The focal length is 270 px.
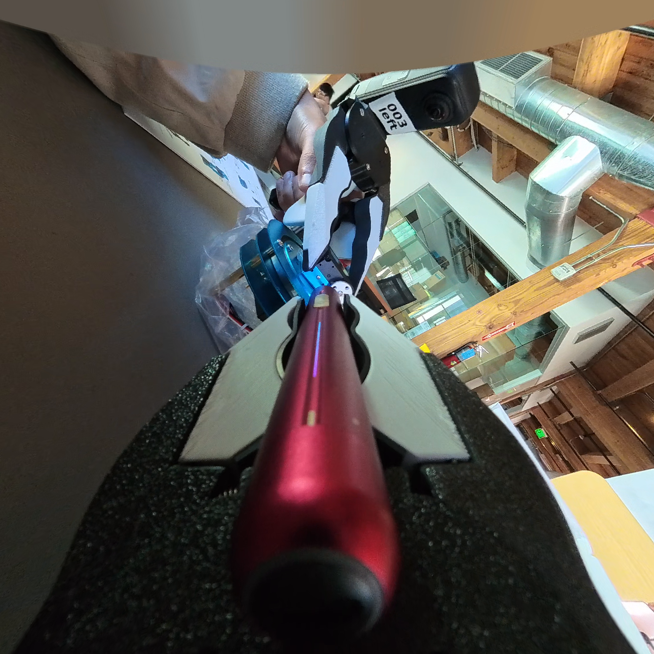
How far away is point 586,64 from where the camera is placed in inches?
92.06

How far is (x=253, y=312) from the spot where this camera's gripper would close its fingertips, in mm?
101

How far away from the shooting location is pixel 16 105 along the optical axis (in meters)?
0.16

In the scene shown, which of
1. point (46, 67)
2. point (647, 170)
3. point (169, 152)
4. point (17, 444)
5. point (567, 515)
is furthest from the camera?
point (647, 170)

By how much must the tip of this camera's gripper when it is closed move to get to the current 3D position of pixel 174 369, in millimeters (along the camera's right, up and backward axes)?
(-88, -40, -8)

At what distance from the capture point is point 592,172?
227.0 cm

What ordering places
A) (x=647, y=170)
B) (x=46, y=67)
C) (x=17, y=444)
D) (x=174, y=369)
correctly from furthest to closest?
(x=647, y=170) > (x=46, y=67) > (x=174, y=369) > (x=17, y=444)

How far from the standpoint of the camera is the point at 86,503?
0.10 metres

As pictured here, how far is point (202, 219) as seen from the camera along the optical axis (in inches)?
11.14

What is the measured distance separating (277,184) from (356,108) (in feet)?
0.33

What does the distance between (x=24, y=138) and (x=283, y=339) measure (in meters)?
0.20

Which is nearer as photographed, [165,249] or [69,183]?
[69,183]

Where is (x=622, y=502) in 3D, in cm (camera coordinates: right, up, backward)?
(93.2, -55.4, -86.5)

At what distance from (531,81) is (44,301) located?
395.4 cm

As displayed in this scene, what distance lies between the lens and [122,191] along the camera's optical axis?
0.20 meters

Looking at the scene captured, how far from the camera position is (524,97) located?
2611 mm

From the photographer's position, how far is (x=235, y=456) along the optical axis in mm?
63

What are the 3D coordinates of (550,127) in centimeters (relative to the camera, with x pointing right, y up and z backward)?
(201.7, 179.6, -247.5)

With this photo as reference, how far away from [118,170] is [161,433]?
234mm

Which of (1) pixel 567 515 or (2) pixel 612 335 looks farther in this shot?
(2) pixel 612 335

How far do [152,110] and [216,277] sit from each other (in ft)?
0.57

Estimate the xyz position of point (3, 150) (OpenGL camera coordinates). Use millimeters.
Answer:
(-166, 91, -141)

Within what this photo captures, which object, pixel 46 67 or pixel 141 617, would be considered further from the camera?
pixel 46 67

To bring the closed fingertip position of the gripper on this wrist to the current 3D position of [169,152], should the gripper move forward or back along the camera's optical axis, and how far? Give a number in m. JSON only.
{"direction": "forward", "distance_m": 0.147}

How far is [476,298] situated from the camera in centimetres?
427.6

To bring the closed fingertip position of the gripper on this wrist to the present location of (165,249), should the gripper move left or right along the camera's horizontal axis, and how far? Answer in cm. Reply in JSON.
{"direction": "left", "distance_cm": 12.2}

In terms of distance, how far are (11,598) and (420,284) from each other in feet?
16.43
